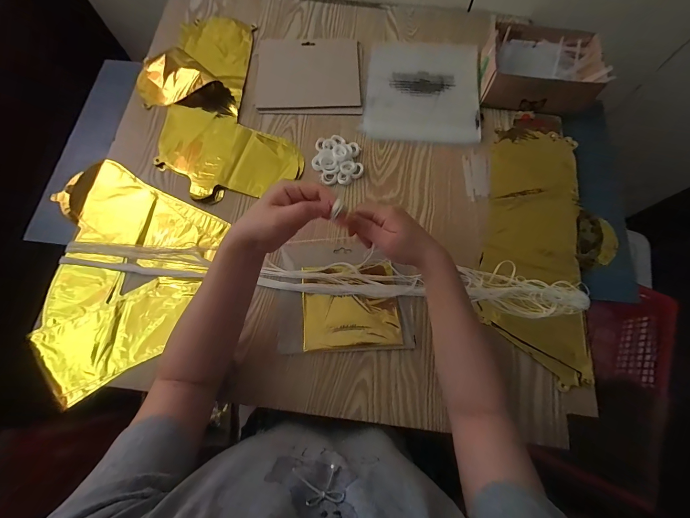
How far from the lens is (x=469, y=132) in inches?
21.83

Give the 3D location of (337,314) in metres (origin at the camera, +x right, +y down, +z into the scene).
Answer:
(-0.010, 0.082, 0.455)

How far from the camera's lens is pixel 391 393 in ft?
1.409

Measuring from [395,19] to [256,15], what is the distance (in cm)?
29.4

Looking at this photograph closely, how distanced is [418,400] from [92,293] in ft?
1.665

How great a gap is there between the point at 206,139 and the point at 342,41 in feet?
1.127

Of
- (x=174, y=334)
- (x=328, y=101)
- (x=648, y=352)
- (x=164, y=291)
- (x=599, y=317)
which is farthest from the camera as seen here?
(x=599, y=317)

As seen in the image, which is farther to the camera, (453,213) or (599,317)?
(599,317)

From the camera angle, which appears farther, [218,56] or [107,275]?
[218,56]

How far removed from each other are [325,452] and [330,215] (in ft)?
0.786

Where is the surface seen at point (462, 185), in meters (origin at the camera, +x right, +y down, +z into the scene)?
(0.202, -0.125, 0.529)

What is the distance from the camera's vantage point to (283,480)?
26.1 cm

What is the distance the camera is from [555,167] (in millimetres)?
534

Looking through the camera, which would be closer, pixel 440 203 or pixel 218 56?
pixel 440 203

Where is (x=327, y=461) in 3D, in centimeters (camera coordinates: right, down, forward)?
(-1.7, 19.4, 29.6)

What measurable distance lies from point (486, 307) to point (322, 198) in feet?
1.019

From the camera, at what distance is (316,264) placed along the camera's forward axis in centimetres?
47.7

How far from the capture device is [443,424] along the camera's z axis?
416 millimetres

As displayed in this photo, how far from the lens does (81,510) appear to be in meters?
0.202

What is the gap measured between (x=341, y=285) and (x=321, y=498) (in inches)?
10.33

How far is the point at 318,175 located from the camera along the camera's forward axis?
52.7 centimetres

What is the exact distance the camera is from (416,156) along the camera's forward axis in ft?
1.795

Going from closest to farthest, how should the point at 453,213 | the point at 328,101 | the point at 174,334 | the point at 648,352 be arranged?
the point at 174,334
the point at 453,213
the point at 328,101
the point at 648,352
